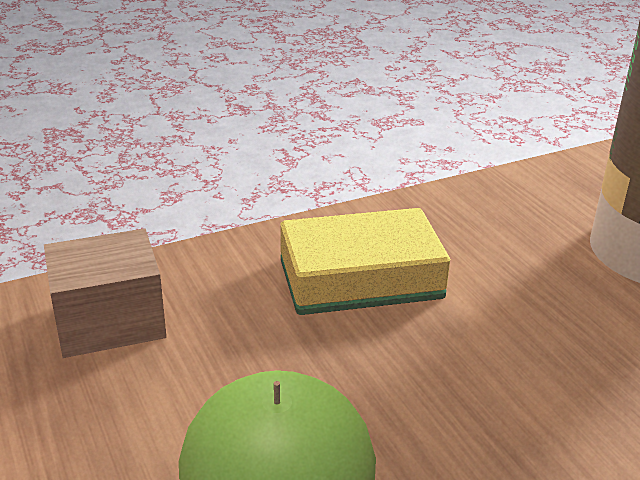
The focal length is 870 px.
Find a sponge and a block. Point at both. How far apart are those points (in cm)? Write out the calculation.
Sponge: at (362, 260), depth: about 50.6 cm
Block: at (105, 292), depth: about 46.2 cm
Offset across the image: about 13.9 cm
Depth offset = 50.6 - 46.2 = 4.4 cm
Total distance = sqrt(offset across the image^2 + depth offset^2) = sqrt(13.9^2 + 4.4^2) = 14.6 cm
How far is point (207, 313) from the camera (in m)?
0.51
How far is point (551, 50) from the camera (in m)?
2.97
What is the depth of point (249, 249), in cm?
56.7
